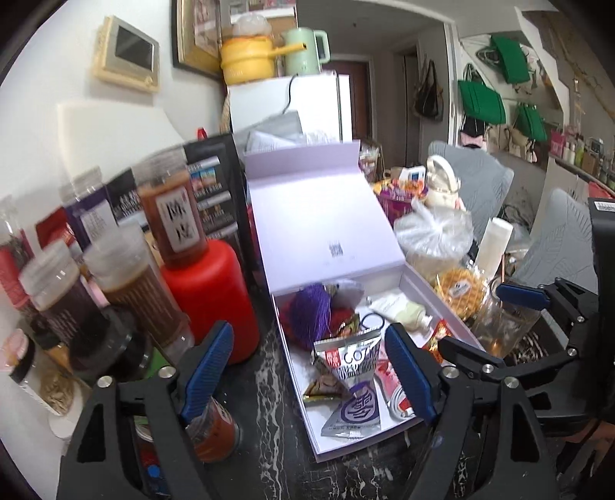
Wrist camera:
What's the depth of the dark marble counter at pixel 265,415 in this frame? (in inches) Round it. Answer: 9
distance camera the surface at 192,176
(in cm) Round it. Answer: 28
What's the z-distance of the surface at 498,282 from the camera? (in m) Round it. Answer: 0.23
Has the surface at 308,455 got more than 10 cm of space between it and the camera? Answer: Yes
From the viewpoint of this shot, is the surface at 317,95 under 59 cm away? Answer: No
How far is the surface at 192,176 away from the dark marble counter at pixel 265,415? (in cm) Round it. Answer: 32
